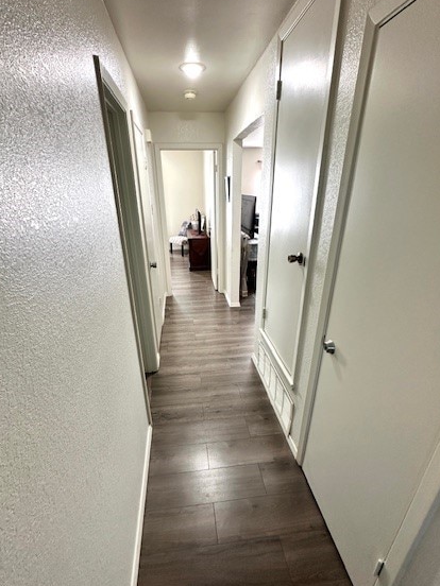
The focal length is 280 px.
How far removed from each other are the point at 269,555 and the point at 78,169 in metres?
1.75

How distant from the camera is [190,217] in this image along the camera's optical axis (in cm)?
670

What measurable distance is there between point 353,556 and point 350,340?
35.7 inches

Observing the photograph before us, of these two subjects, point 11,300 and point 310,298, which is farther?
point 310,298

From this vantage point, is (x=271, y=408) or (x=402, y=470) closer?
(x=402, y=470)

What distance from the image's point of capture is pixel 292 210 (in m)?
1.62

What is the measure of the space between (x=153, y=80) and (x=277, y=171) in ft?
4.81

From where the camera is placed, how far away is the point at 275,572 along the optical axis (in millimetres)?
1176

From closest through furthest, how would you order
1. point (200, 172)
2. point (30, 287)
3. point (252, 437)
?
point (30, 287) < point (252, 437) < point (200, 172)

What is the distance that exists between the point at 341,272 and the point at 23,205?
3.53ft

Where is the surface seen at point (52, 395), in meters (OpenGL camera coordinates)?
(-0.36, -0.22, -0.58)

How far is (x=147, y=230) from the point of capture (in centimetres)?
239

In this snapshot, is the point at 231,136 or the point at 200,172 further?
the point at 200,172

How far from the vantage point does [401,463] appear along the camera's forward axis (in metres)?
0.85

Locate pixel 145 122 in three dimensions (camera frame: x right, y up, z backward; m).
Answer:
(-0.77, 1.74, -2.94)

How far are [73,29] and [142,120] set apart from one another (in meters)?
2.06

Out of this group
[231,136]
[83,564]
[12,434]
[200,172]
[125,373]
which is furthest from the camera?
[200,172]

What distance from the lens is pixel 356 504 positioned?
1.09 metres

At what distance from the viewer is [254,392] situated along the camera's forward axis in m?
2.26

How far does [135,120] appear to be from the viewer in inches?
83.0

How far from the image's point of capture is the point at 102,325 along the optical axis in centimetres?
97

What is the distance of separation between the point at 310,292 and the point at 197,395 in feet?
4.32

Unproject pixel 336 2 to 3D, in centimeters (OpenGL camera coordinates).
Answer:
(43, 107, -110)
